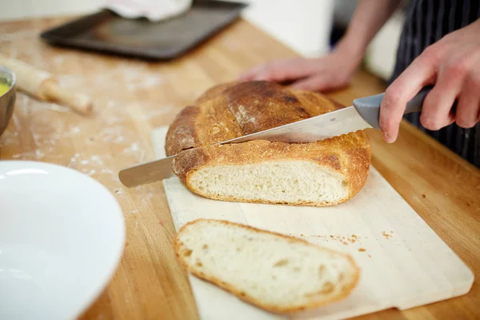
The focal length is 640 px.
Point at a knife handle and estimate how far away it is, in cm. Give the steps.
Position in the image: (376, 102)
Opposite edges: (358, 111), (431, 89)
Apparent span = sqrt((431 - 358)^2 + (111 - 89)^2) = 76 px
Real span ≈ 7.0 cm
Distance from the camera = focal length * real span / apparent span = 640 * 7.0 / 76 = 58.9 cm
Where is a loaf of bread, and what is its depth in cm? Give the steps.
Position in the image: (258, 157)
Opposite edges: (169, 130), (367, 168)
Apparent span = sqrt((367 - 169)^2 + (168 - 130)^2) = 202 px
Real span ≈ 19.2 cm
Distance from the camera = focal length * real span / apparent span = 640 * 19.2 / 202 = 60.8 cm
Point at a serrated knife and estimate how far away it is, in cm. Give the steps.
Position in the image: (286, 133)
Opposite edges: (121, 178), (430, 87)
Apparent span = sqrt((430 - 121)^2 + (178 - 87)^2) = 322 px
Real span ≈ 30.4 cm
Distance from the camera = focal length * real span / apparent span = 640 * 30.4 / 322 = 60.4 cm
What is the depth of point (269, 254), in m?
0.532
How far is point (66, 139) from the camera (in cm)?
73.5
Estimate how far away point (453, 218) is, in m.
0.601
